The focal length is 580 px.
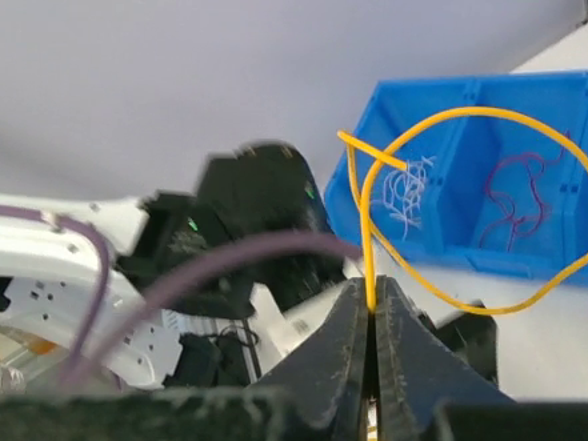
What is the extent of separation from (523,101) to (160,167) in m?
0.525

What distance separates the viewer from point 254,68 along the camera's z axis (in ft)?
2.682

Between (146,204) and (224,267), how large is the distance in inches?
3.77

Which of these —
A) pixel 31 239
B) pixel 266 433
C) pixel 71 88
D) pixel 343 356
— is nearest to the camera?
pixel 266 433

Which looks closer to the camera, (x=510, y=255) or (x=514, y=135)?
(x=510, y=255)

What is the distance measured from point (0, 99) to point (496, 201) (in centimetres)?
63.9

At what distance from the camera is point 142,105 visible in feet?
2.681

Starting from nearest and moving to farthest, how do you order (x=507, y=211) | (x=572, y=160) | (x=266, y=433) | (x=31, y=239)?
1. (x=266, y=433)
2. (x=31, y=239)
3. (x=572, y=160)
4. (x=507, y=211)

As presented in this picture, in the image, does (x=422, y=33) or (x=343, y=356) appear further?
(x=422, y=33)

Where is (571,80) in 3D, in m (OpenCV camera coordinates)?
(0.321, -0.163, 0.627)

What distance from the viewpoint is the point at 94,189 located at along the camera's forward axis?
890mm

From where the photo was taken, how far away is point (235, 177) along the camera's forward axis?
0.343 m

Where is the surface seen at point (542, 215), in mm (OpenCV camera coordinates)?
(307, -6, 677)

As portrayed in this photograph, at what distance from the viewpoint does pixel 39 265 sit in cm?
42.6

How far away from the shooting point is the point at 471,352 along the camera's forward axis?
30.4 centimetres

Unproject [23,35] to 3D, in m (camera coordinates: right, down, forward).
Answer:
(-0.314, -0.218, 0.726)

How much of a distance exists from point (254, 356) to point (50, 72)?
444 millimetres

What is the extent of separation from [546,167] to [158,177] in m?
0.561

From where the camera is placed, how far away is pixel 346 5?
2.578ft

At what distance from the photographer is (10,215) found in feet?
1.422

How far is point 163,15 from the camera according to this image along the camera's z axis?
74.3 cm

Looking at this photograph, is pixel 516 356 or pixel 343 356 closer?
pixel 343 356

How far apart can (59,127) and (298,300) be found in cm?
57.4
